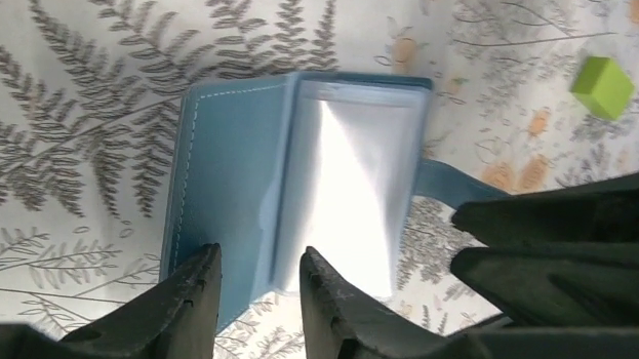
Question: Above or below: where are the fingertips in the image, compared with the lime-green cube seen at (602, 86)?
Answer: Below

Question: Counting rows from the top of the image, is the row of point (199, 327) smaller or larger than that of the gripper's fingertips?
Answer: Larger

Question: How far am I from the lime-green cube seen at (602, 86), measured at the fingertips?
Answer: Around 26.6 cm

